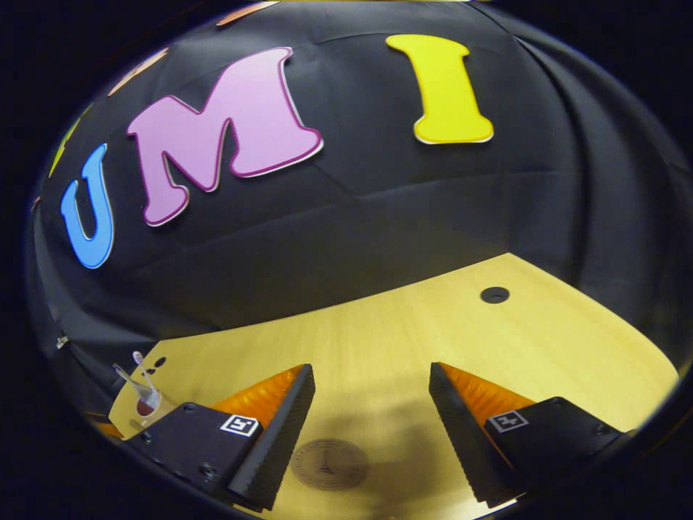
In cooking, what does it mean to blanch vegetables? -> It means boiling them briefly and then cooling them quickly, usually in ice water.
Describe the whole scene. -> A wide-angle camera looks out between two black and orange gripper fingers with square printed markers on them. Beyond them is a light wooden table with a small cup of thin sticks on the left. Behind the table hangs a dark cloth decorated with colourful letters, including a blue U, a pink M and a yellow I.
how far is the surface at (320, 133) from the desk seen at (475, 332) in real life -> 40.9 centimeters.
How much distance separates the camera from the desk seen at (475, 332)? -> 28.0 centimeters.
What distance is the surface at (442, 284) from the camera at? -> 43.0 centimeters.
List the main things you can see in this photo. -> A light wooden table, a black cloth backdrop, large colourful letters, a small cup holding thin sticks, and two gripper fingers.
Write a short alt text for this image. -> Fisheye view between two gripper fingers facing a pale wooden table and a black backdrop with big bright letters.
